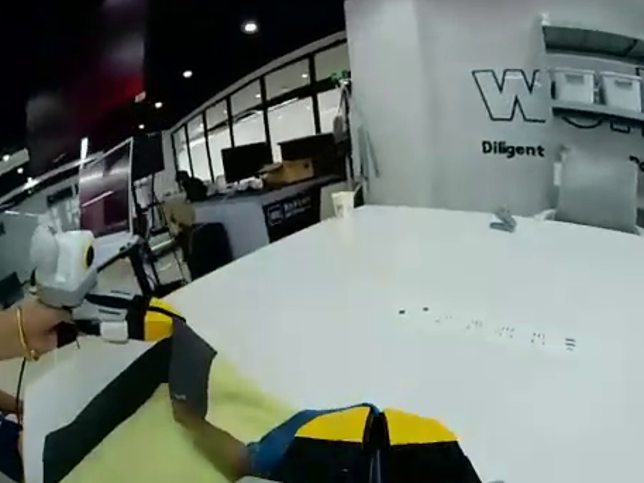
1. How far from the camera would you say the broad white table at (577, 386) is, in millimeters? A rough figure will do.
188 mm
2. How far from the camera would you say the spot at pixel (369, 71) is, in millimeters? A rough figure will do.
2341 mm
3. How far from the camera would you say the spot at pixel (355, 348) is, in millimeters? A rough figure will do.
340 mm
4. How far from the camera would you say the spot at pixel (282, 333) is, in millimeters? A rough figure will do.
399 mm
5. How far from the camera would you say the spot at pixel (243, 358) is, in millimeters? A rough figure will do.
356 mm
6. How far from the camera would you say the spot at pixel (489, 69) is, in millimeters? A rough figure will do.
1901 mm
